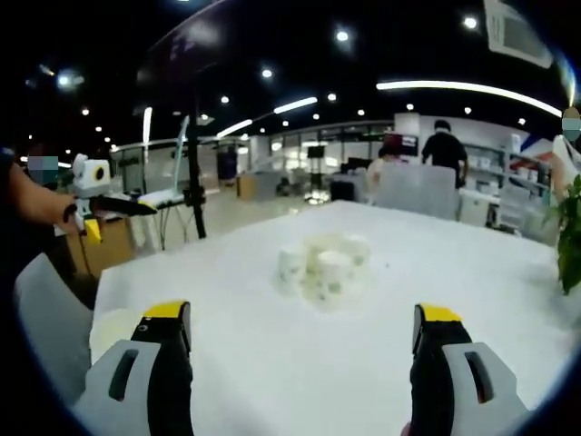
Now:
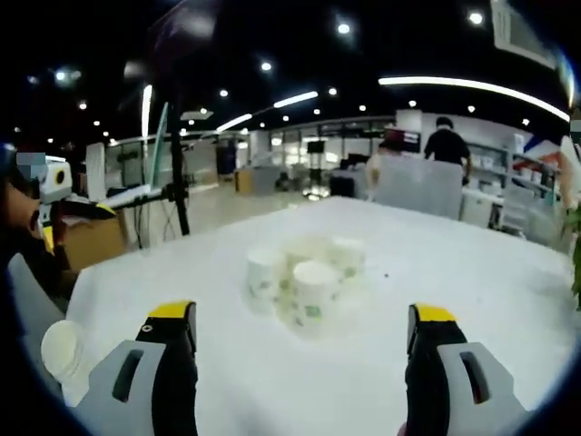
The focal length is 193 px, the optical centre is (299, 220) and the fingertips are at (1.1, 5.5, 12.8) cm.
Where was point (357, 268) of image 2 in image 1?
[362, 267]
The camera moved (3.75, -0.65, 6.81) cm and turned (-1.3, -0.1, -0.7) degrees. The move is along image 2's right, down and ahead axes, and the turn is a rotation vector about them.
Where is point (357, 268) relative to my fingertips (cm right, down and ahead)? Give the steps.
In image 1: (362, 267)
Lens distortion: small
With the camera's turn undone = (362, 267) rotated by (1.3, 0.1, 0.7) degrees = (361, 263)
Shift in y = 263 - 268 = -5 px, too small to triangulate
Depth ≈ 27.3 cm
Right of the camera ≈ 8.6 cm
Down from the camera ≈ 7.1 cm
Offset = (right, down, depth) - fingertips = (8.6, 7.1, 27.3) - (1.1, 5.5, 12.8) = (7.5, 1.6, 14.5) cm
Would the fingertips close on that exact spot? no
